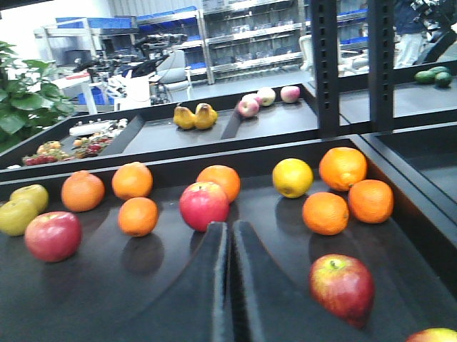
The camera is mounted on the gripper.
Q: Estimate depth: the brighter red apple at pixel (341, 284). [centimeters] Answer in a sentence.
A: The depth is 39.0 centimetres.
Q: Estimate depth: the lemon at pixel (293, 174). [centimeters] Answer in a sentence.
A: The depth is 72.7 centimetres.
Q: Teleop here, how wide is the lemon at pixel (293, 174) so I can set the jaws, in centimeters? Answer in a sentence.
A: It measures about 8.4 centimetres.
